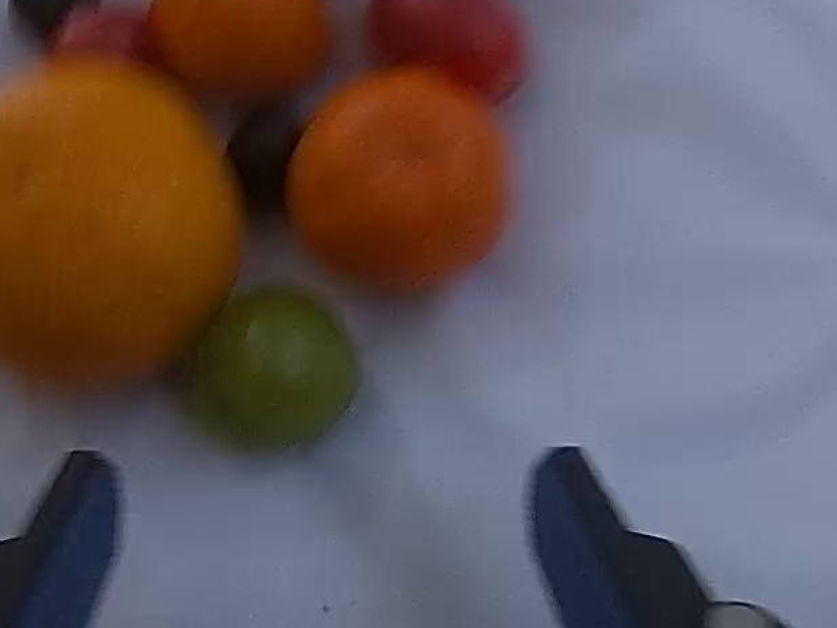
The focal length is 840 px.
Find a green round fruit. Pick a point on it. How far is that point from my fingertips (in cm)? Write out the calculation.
Where the fingertips would meet: at (332, 484), depth ~ 12.9 cm
Green round fruit: at (273, 370), depth ~ 14.8 cm
Ahead = object depth - fingertip depth = 14.8 - 12.9 = 1.9 cm
Right of the fingertips ~ -1.0 cm
Down from the fingertips ~ -1.6 cm
Distance = sqrt(ahead**2 + right**2 + down**2) = sqrt(1.9**2 + (-1.0)**2 + (-1.6)**2) = 2.7 cm
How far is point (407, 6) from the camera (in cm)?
17.1
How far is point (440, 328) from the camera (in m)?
0.162
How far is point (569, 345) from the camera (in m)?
0.157
